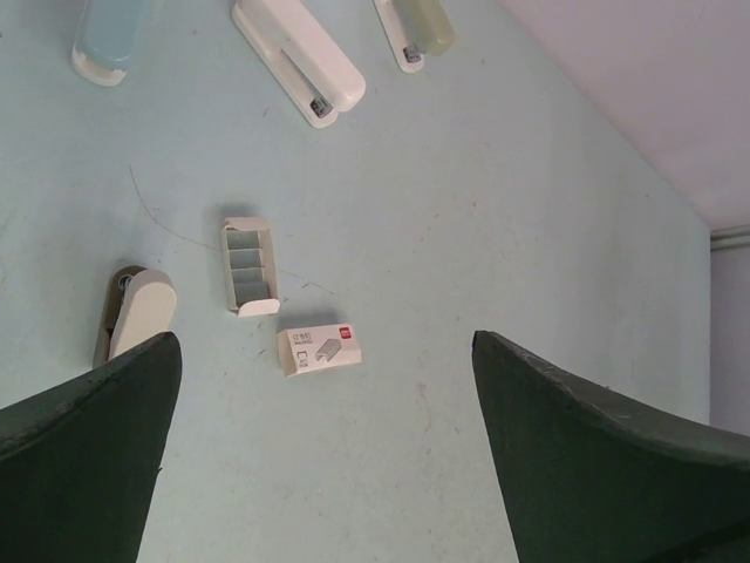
How far left or right should I steer the arm to line up with the small printed white box at 319,348?
Left by 0.6 centimeters.
I need the approach-axis distance from the fingertips to the small printed white box at 319,348.
10.0 centimeters.
